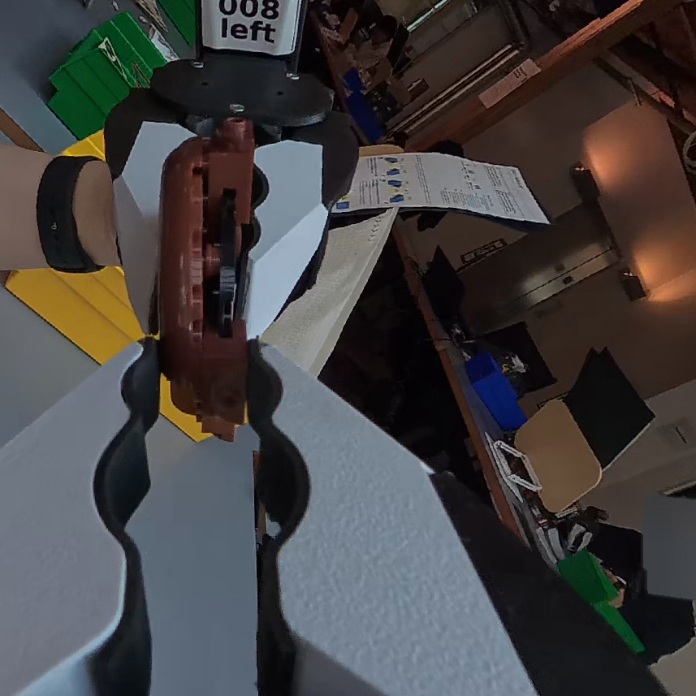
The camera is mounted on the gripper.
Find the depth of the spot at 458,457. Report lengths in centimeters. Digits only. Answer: 241.6
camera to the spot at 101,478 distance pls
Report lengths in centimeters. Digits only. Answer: 8.8
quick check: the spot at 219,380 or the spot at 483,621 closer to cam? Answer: spot at 483,621
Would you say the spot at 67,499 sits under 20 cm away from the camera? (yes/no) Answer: yes
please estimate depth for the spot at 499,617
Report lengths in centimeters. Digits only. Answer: 7.6
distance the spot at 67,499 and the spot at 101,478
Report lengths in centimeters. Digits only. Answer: 0.6
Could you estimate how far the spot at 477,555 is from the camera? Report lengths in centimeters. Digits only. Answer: 8.5
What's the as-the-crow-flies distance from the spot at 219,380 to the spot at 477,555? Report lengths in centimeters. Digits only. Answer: 7.1
